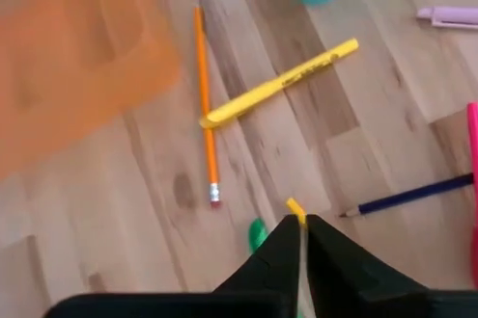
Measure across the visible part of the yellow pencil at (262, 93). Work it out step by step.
Physical size ≈ 13.9 cm
Edges: (201, 125), (358, 44)
Apparent size = √((358 − 201)² + (125 − 44)²) = 177 px
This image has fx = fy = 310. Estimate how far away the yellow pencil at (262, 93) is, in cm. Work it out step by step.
Depth = focal length × physical size ÷ apparent size = 310 × 13.9 ÷ 177 = 24.3 cm
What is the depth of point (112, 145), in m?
0.283
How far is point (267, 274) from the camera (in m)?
0.064
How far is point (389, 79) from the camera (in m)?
0.239
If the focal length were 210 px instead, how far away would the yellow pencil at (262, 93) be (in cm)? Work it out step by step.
Depth = focal length × physical size ÷ apparent size = 210 × 13.9 ÷ 177 = 16.5 cm
